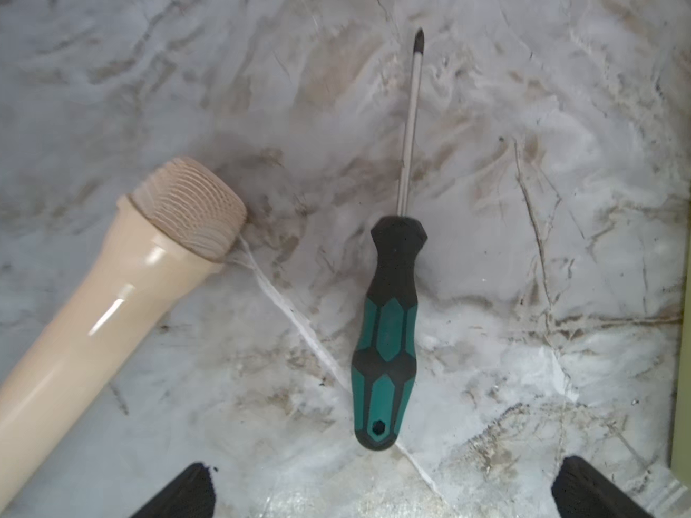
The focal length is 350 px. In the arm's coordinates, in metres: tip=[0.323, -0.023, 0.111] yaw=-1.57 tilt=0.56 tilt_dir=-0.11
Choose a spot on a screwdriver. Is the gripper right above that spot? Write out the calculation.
Screwdriver: at (386, 332)
Going straight down, the gripper lands at: (376, 400)
Offset right in the image ~ 0.004 m
Offset up in the image ~ 0.029 m
Image right, in the arm's axes = (cos(yaw), sin(yaw)) = (cos(-1.57), sin(-1.57)) = (0.001, -1.000)
Image up, in the arm's axes = (-sin(yaw), cos(yaw)) = (1.000, 0.001)
Move = offset right * image right + offset up * image up = 0.004 * (0.001, -1.000) + 0.029 * (1.000, 0.001) = (0.029, -0.004) m
New position = tip + move = (0.323, -0.023) + (0.029, -0.004) = (0.352, -0.027) m
Distance to move = sqrt(0.029**2 + (-0.004)**2) = 0.029 m
Lined up (within 0.02 m)? 0.029 >= 0.02, so no
